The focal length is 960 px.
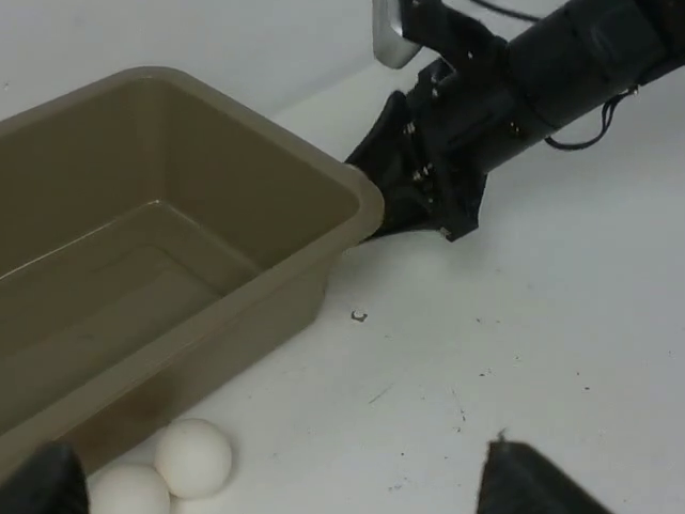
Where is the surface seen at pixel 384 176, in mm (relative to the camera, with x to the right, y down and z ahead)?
(25, -49, 590)

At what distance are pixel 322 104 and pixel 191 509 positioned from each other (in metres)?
0.399

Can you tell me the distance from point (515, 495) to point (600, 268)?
1.896 ft

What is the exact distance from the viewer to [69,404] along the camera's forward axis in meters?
0.422

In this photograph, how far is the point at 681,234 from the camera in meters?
0.693

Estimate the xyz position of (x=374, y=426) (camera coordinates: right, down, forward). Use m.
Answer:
(0.018, 0.095, 0.543)

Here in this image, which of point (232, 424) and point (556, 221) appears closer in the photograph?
point (232, 424)

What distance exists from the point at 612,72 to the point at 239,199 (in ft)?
0.789

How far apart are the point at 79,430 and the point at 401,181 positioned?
24.8 centimetres

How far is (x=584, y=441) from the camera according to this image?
547 millimetres

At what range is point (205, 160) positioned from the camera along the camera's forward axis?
0.633 m

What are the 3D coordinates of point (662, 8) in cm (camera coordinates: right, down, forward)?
(15.6, -12.2, 49.2)

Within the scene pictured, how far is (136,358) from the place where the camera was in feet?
1.459

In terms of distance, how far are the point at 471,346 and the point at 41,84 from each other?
1.030ft

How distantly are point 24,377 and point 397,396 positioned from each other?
0.713ft

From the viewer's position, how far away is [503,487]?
0.106 metres

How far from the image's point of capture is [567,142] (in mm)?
774

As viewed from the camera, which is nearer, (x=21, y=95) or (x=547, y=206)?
(x=21, y=95)

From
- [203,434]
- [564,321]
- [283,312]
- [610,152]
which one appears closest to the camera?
[203,434]

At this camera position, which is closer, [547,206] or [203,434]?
[203,434]

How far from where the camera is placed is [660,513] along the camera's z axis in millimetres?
515

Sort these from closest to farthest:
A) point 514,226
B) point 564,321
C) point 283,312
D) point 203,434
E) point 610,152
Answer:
point 203,434
point 283,312
point 564,321
point 514,226
point 610,152

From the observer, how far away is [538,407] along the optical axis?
0.563 m
